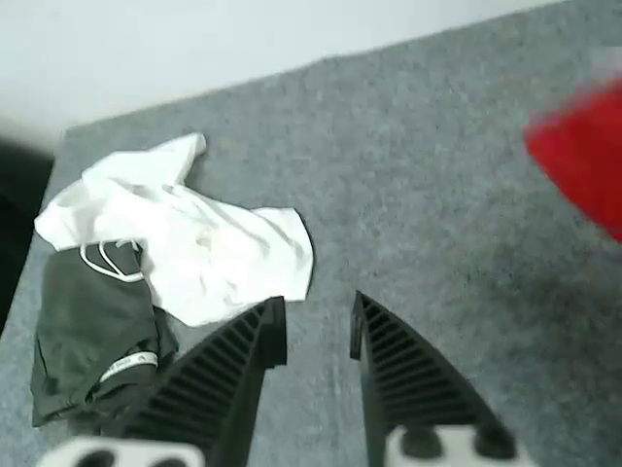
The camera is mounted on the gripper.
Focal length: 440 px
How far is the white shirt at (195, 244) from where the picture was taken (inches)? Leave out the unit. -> 17
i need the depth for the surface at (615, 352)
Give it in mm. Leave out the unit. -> 295
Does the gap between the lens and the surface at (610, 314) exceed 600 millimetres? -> no
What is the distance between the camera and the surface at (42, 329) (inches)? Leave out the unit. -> 17
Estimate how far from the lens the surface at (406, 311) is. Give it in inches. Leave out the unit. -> 14
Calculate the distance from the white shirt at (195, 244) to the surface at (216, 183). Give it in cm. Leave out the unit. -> 9
